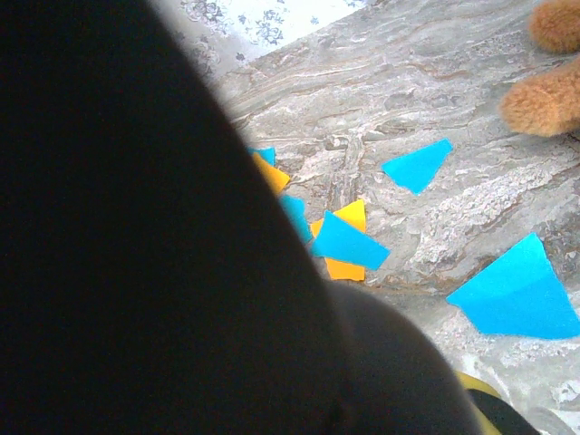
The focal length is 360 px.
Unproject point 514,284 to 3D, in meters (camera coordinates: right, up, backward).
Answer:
(0.162, -0.048, -0.255)

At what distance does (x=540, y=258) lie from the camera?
10.07 inches

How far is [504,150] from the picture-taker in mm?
306

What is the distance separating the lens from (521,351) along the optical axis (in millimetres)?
236

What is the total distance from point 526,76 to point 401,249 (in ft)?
0.684

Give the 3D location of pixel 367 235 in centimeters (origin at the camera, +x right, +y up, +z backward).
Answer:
(6.9, -1.6, -31.9)

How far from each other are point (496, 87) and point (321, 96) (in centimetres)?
18.6

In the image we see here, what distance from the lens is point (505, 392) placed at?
0.229m

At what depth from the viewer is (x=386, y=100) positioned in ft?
1.263

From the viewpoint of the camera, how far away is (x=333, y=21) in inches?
19.21

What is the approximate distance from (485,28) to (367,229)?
26.4cm

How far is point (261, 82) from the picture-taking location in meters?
0.487

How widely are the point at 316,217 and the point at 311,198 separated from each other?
0.023 meters

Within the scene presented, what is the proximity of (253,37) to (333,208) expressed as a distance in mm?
299

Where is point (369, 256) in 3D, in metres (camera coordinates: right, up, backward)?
(0.068, -0.034, -0.308)

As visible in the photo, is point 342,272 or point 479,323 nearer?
point 479,323

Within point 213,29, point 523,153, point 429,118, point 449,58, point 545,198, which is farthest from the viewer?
point 213,29

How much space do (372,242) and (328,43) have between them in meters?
0.301

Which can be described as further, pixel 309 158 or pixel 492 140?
pixel 309 158

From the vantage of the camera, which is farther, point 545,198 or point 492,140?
point 492,140

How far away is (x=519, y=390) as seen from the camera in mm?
227

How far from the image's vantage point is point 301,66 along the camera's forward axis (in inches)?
18.47

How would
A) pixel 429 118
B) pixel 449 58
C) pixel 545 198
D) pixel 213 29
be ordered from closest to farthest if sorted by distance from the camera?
pixel 545 198
pixel 429 118
pixel 449 58
pixel 213 29
